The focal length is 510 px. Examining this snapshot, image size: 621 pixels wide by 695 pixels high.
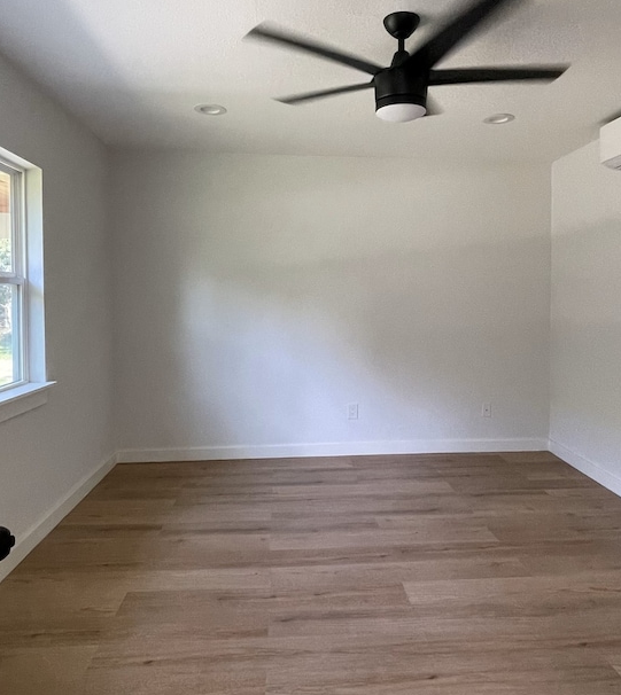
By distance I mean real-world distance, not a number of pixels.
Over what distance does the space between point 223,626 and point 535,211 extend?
3747 millimetres

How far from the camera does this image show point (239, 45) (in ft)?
7.31

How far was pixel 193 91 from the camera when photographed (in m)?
2.75

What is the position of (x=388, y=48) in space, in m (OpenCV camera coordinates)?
(0.35, -1.34, 2.23)

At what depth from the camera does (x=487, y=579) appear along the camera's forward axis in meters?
2.39

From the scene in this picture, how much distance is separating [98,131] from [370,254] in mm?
2145

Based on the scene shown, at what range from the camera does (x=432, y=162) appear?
4048 millimetres

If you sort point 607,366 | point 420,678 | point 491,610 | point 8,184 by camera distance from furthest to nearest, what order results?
1. point 607,366
2. point 8,184
3. point 491,610
4. point 420,678

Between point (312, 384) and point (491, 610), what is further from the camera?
point (312, 384)

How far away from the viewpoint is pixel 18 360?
9.34ft

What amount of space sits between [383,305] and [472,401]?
3.60 feet

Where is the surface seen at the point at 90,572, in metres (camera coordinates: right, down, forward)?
(-1.05, 1.08, 2.53)

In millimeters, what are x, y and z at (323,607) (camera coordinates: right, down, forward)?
(56, 1103, 2216)

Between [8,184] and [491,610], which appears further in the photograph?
[8,184]

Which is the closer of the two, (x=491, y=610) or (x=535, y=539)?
(x=491, y=610)

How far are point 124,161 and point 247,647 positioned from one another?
3.44 m

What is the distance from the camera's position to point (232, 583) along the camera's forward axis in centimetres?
241

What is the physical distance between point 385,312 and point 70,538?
8.68 ft

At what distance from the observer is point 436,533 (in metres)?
2.85

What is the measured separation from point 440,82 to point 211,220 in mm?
2400

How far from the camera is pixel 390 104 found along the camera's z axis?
1.97 meters

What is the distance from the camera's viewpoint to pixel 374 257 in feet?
13.4

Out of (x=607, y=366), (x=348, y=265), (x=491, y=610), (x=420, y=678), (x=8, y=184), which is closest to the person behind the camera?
(x=420, y=678)
